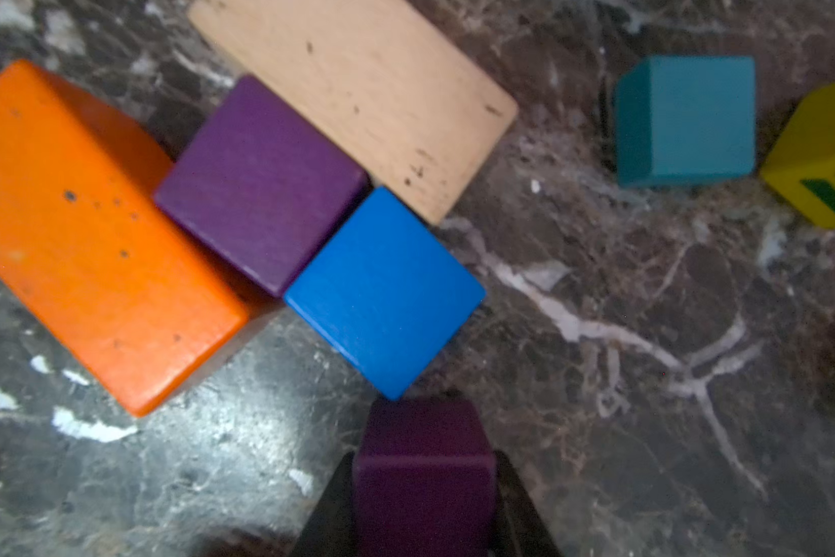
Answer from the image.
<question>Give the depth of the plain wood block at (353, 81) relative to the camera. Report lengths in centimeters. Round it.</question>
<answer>Looks like 7 centimeters.</answer>
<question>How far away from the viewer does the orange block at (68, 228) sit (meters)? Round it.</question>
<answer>I'd say 0.06 meters.</answer>
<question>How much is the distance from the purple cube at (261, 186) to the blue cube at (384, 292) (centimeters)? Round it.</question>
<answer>Close to 3 centimeters.</answer>
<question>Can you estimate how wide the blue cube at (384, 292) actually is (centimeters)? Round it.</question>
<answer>Close to 3 centimeters.</answer>
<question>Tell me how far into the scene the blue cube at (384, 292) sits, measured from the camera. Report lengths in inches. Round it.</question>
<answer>Its depth is about 3 inches.</answer>
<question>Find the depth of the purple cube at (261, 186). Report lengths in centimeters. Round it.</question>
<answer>Estimated at 7 centimeters.</answer>
